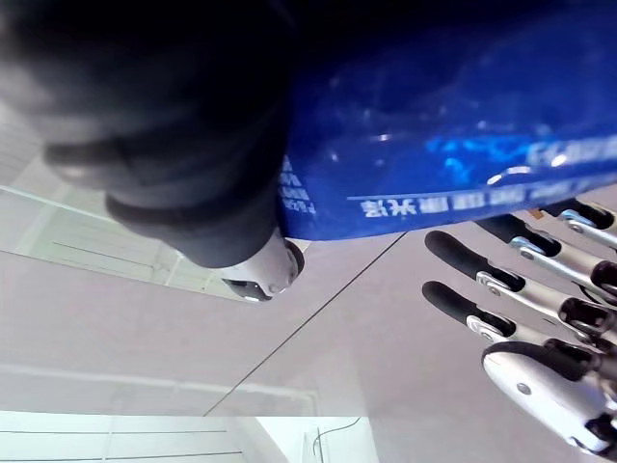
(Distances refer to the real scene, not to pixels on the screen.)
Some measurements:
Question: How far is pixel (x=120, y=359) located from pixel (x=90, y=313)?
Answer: About 17.4cm.

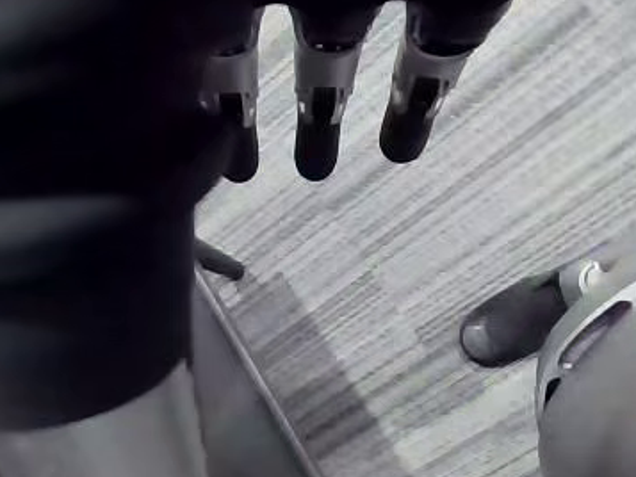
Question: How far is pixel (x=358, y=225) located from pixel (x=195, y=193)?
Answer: About 60.0cm.

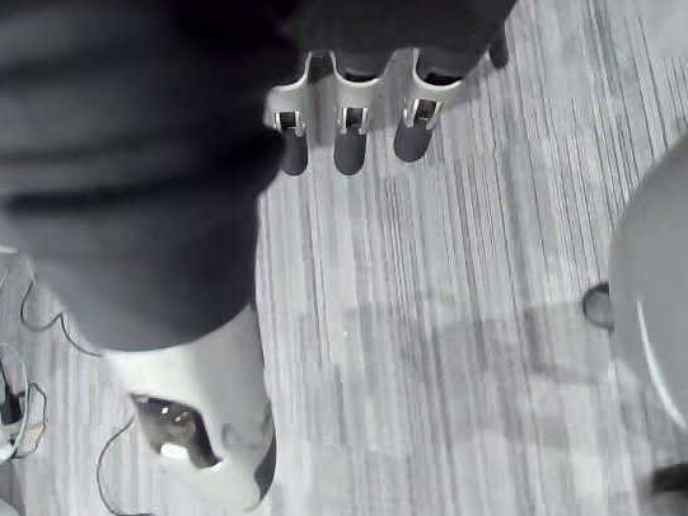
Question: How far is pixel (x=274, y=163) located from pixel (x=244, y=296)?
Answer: About 2.6cm.

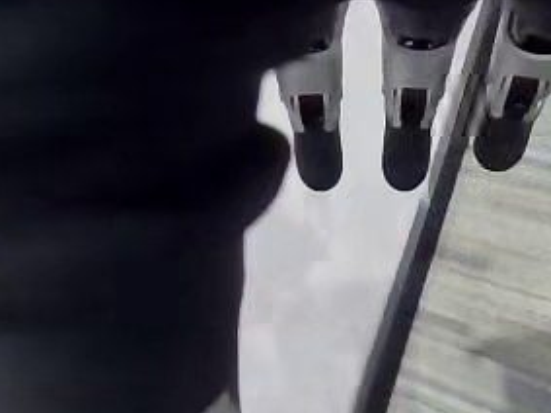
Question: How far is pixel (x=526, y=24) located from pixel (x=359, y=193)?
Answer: About 40.5cm.

